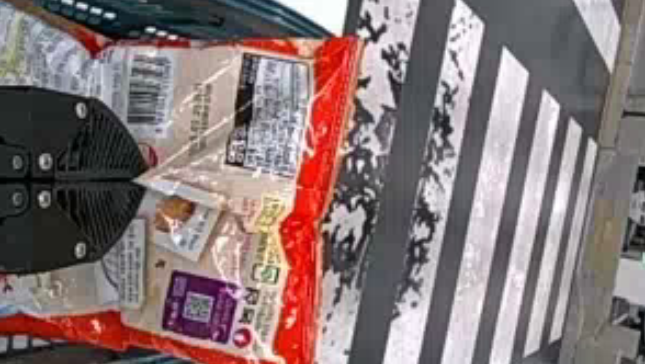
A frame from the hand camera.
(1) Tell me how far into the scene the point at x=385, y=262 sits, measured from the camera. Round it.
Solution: 225 cm
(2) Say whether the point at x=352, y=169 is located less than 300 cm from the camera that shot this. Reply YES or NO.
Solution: YES
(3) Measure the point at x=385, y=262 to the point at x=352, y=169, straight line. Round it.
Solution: 56 cm
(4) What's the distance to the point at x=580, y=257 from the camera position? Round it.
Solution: 570 cm
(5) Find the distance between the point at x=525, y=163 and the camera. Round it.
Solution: 362 cm
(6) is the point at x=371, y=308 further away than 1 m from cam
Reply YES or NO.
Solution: YES
